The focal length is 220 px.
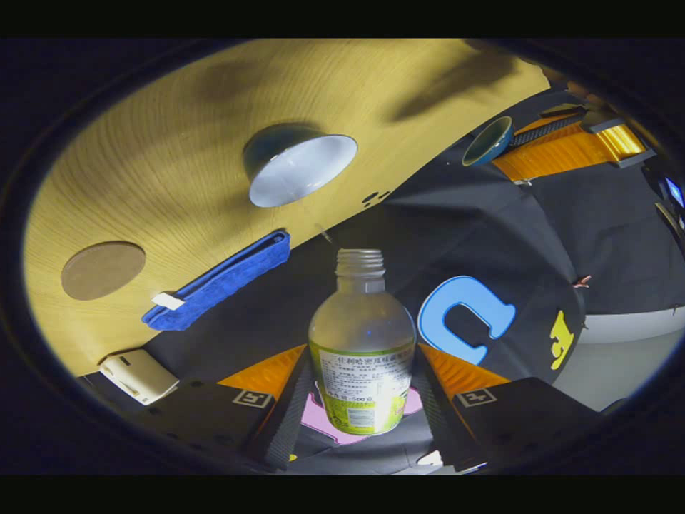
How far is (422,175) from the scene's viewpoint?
626 millimetres

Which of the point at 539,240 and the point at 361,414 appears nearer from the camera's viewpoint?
the point at 361,414

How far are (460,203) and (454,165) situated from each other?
0.15 metres

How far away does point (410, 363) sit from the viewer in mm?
111

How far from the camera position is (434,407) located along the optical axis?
0.07 metres

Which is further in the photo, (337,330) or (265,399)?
(337,330)

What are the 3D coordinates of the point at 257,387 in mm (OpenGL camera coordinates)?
(-44, -70, -79)

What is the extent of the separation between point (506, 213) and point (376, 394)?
0.68 m

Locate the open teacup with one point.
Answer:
[301, 169]

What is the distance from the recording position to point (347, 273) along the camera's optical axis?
12.1 cm

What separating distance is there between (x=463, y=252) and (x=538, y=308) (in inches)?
14.47

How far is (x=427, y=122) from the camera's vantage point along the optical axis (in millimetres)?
268

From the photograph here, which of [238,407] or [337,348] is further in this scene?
[337,348]

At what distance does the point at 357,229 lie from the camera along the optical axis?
0.58 meters

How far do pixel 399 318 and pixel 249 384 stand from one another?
0.305 feet

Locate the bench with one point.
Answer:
(175, 164)

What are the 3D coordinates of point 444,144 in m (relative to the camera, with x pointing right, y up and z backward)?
(0.237, 0.323, -0.411)

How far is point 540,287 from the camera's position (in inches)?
18.02

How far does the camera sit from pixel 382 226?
1.948 feet
